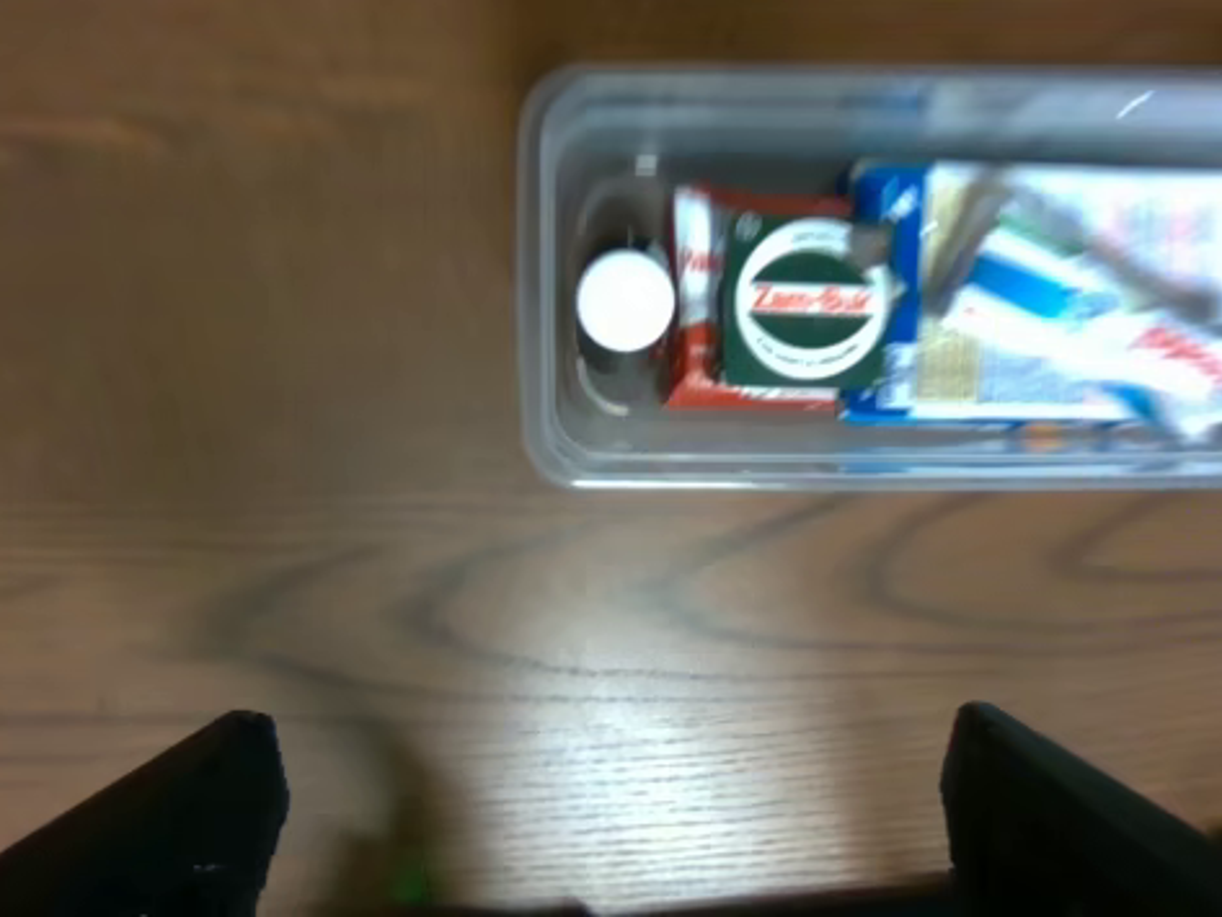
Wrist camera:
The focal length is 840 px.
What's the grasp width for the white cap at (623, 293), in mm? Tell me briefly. I'd say 32 millimeters.
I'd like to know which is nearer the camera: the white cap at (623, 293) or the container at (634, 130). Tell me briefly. The white cap sits closer.
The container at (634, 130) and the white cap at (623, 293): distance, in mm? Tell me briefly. Approximately 81 millimeters.
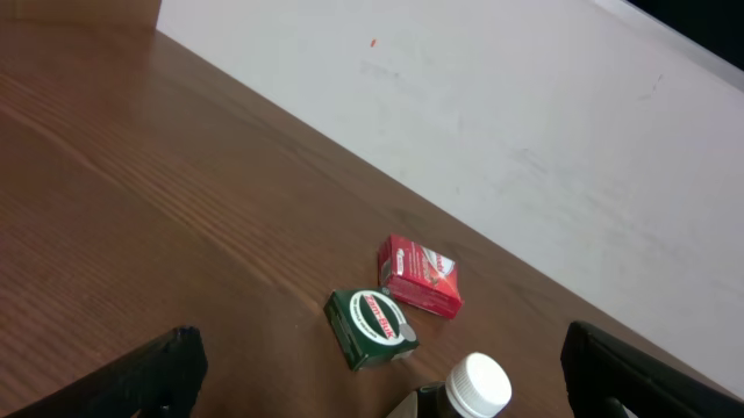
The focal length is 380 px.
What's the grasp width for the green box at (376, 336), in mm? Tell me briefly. I'd say 61 millimeters.
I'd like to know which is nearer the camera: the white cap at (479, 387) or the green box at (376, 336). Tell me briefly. The white cap sits closer.
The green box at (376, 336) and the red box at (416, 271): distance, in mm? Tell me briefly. Approximately 102 millimeters.
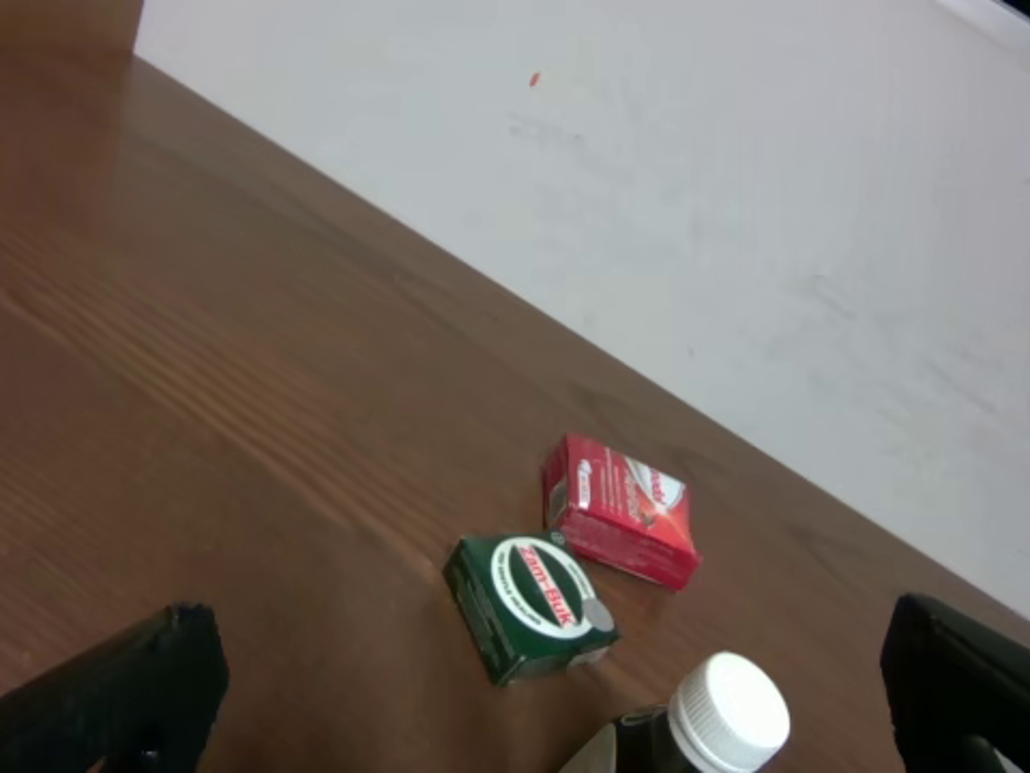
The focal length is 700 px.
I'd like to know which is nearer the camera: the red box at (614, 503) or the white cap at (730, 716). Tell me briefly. The white cap sits closer.
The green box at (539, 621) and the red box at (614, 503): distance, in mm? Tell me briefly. Approximately 100 millimeters.
